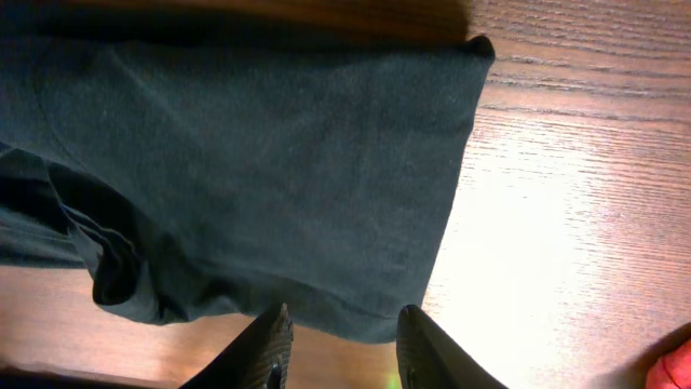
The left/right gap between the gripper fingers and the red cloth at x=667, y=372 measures 21 centimetres right.
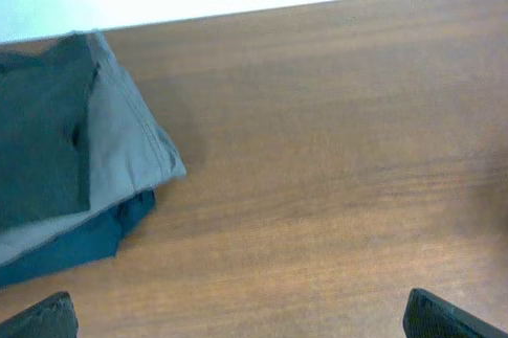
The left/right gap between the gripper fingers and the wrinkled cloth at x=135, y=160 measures 11 centimetres left.
